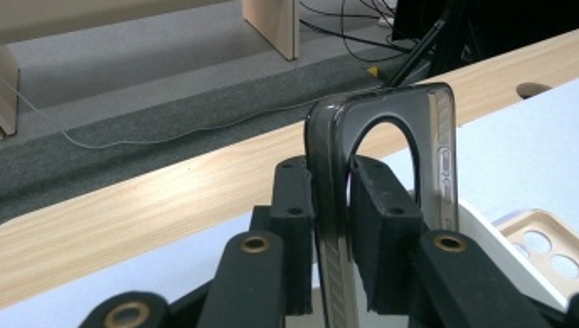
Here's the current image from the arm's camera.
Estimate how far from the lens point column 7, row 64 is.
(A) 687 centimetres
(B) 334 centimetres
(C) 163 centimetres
(C)
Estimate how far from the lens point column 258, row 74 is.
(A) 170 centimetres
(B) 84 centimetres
(A)
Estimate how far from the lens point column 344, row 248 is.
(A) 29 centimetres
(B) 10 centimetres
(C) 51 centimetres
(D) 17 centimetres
(B)
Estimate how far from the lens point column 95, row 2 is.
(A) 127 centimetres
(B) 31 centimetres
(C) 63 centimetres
(A)
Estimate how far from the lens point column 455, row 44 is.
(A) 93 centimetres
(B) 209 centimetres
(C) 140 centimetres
(C)
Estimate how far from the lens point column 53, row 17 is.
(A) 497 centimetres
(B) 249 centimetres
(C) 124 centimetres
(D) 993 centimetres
(C)
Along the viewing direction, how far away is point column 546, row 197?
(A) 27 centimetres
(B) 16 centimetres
(A)
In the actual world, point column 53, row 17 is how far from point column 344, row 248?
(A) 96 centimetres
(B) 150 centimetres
(B)
